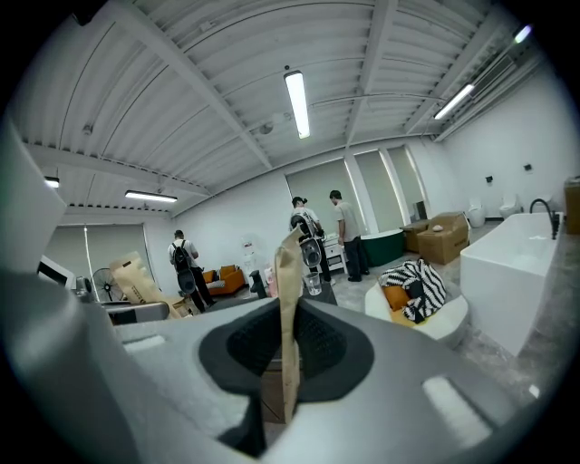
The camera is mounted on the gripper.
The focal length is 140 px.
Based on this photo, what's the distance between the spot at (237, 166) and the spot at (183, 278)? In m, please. Just about 2.694 meters.
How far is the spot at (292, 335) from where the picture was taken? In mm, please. Around 96 millimeters.
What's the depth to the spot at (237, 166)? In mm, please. Its depth is about 2964 millimeters.
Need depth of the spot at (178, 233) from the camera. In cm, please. The camera is 226.4 centimeters from the spot at (178, 233).
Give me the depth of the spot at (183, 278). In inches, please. 83.4 inches, roughly.
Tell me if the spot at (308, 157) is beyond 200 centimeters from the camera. Yes.
